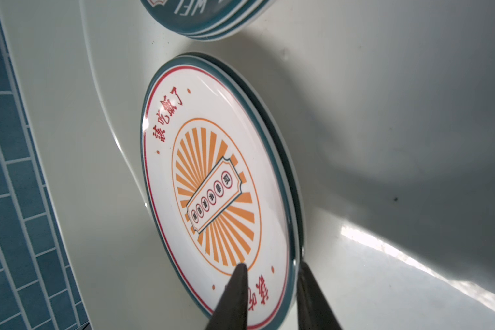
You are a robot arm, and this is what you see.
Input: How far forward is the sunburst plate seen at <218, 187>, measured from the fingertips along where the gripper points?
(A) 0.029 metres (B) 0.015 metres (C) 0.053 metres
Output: (C)
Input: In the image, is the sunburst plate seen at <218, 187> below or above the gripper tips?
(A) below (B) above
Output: (B)
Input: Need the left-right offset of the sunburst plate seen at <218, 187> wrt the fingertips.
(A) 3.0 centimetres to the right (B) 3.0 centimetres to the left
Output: (B)
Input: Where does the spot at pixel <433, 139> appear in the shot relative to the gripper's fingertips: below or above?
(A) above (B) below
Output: (A)
